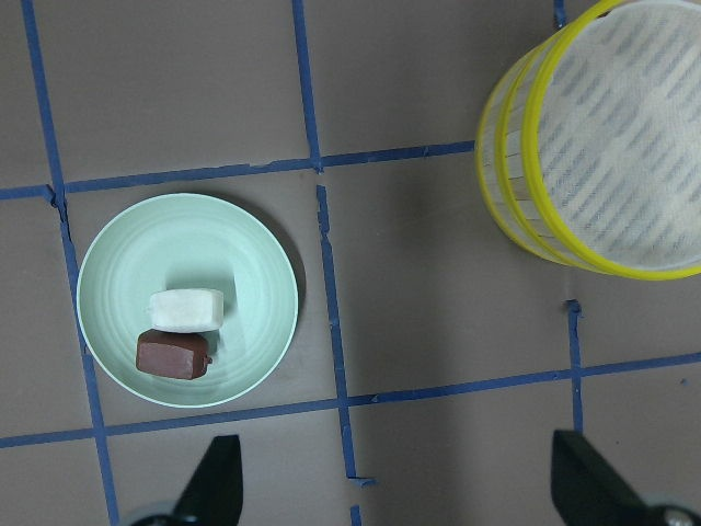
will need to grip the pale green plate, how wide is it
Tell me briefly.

Around 0.198 m, I'd say.

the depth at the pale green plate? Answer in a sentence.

I'd estimate 0.480 m.

